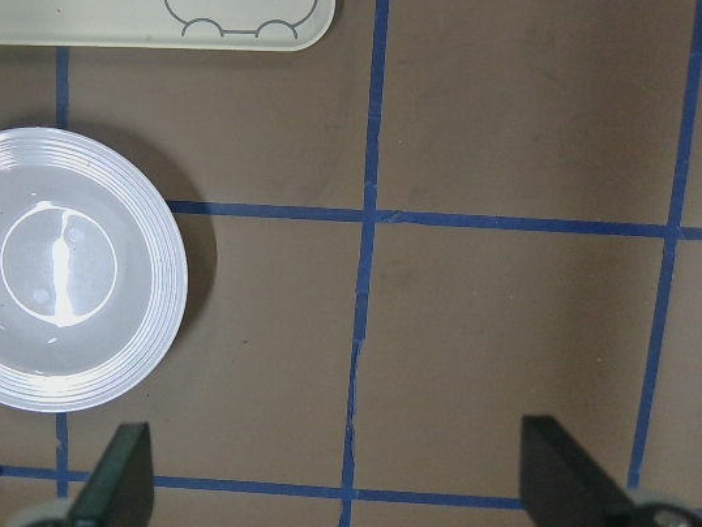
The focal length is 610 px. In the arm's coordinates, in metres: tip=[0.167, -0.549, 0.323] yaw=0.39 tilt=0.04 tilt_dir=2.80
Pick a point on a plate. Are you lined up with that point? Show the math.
Plate: at (42, 258)
Going straight down, the gripper lands at: (316, 252)
Error right in the picture ≈ -0.220 m
Error up in the picture ≈ 0.001 m
Picture right, in the arm's axes = (cos(yaw), sin(yaw)) = (cos(0.39), sin(0.39)) = (0.925, 0.380)
Picture up, in the arm's axes = (-sin(yaw), cos(yaw)) = (-0.380, 0.925)
Move = error right * picture right + error up * picture up = -0.220 * (0.925, 0.380) + 0.001 * (-0.380, 0.925) = (-0.204, -0.083) m
New position = tip + move = (0.167, -0.549) + (-0.204, -0.083) = (-0.037, -0.632) m
Length of the move = sqrt((-0.204)^2 + (-0.083)^2) = 0.220 m
Lined up (within 0.02 m)? 0.220 >= 0.02, so no
